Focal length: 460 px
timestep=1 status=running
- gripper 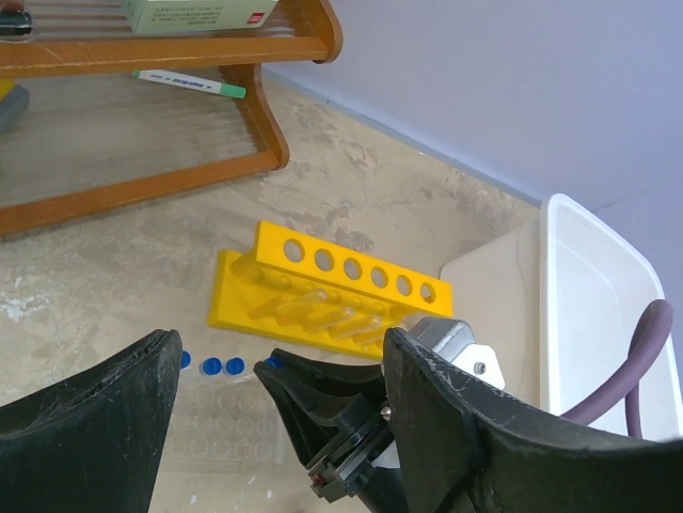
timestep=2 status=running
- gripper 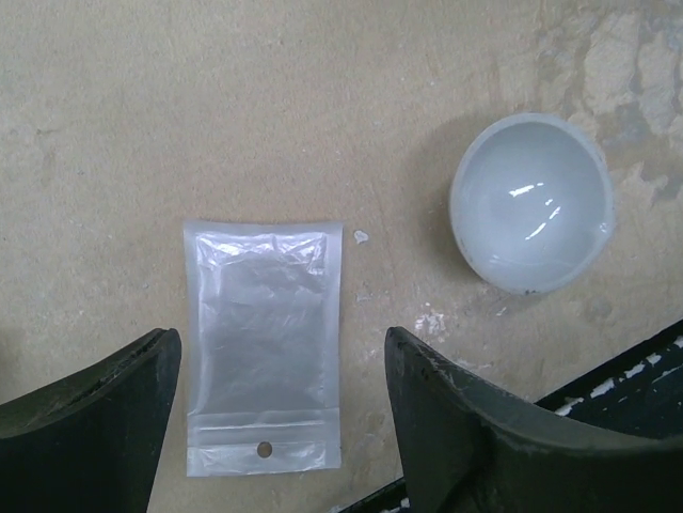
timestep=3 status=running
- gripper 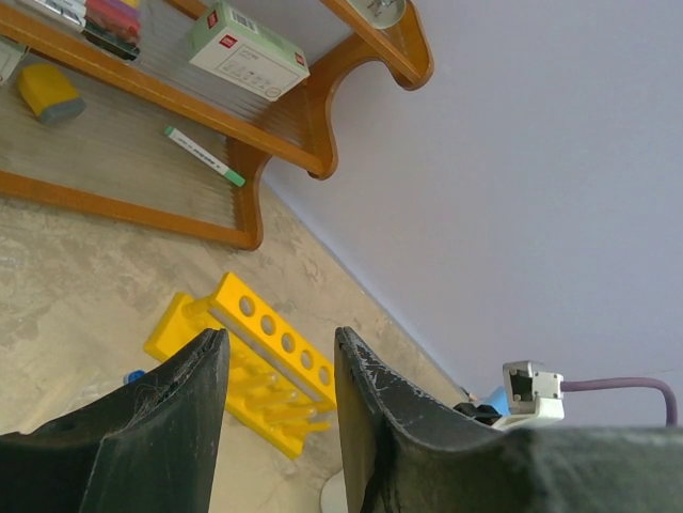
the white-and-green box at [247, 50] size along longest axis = 11cm
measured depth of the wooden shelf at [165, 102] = 38cm
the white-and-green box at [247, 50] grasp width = 6cm
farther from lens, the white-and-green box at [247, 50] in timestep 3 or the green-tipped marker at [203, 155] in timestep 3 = the green-tipped marker
